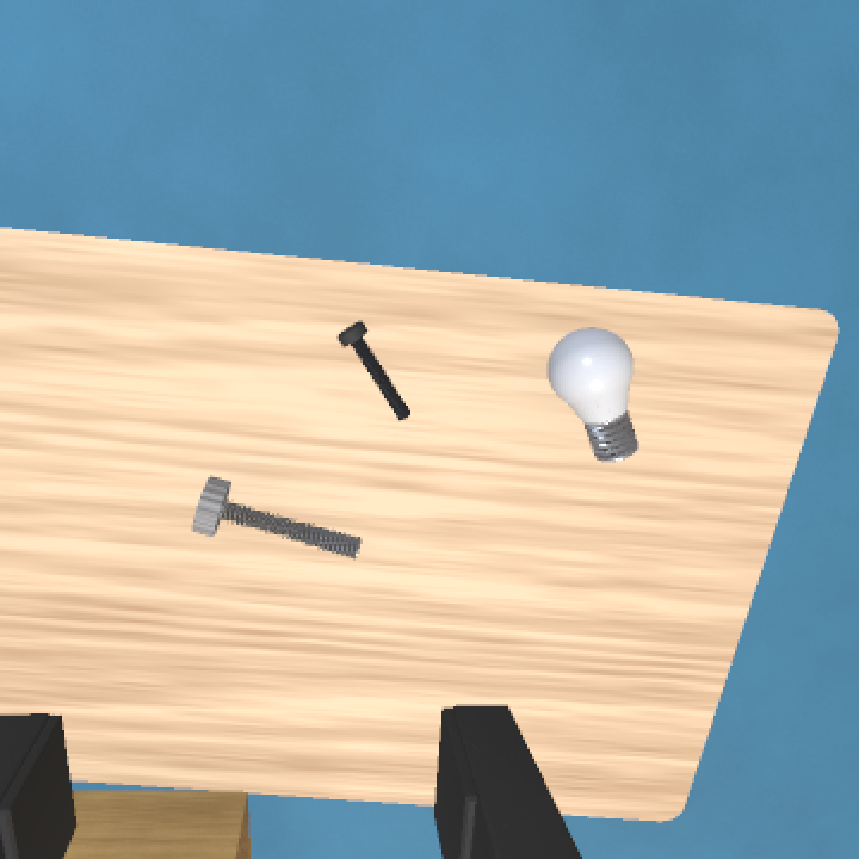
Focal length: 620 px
In the left-right direction, the bulb is displaced from the claw by 0.09m right.
In the wrist camera view, aligning the jaws with the bolt @ (220, 507) takes a move of 0.02m left and 0.00m up.
To center on the bolt @ (373, 366), the arm must translate right.
The lateral offset of point (373, 313) from the gripper fingertips is 0.03m right.
